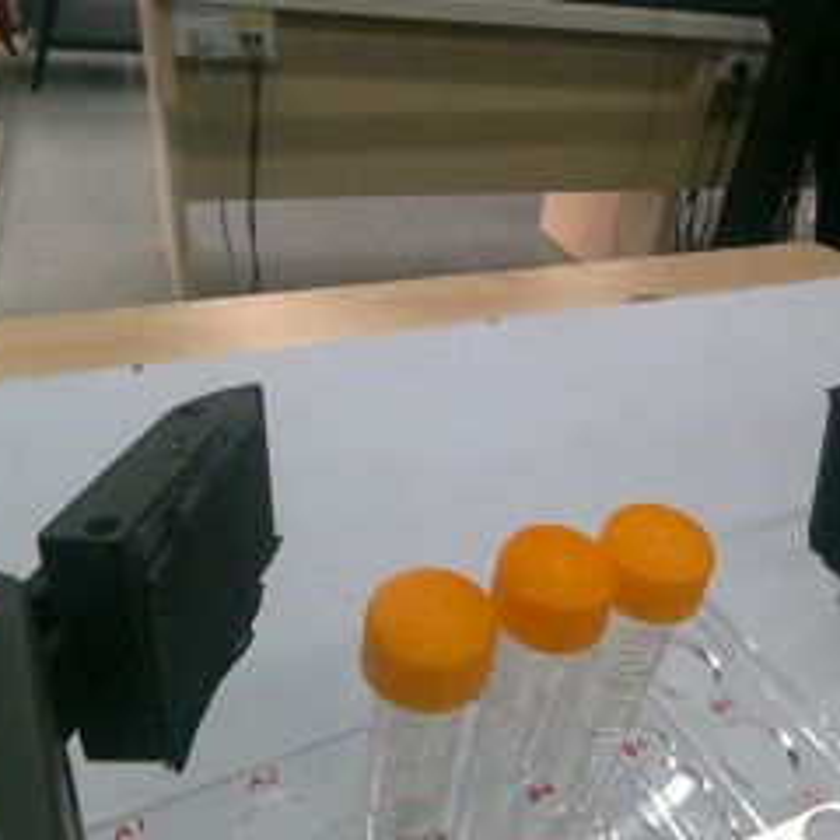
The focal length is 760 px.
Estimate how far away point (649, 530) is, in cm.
13.8
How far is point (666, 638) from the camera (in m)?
0.14
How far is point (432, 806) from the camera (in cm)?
13.7
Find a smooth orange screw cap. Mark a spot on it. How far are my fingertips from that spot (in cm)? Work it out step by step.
Where the fingertips would meet: pixel (534, 463), depth ≈ 11.2 cm
Smooth orange screw cap: pixel (652, 537), depth ≈ 13.7 cm
Ahead = object depth - fingertip depth = 13.7 - 11.2 = 2.5 cm
Right of the fingertips ≈ 2.4 cm
Down from the fingertips ≈ 1.5 cm
Straight-line distance = √(ahead² + right² + down²) = √(2.5² + 2.4² + 1.5²) = 3.8 cm
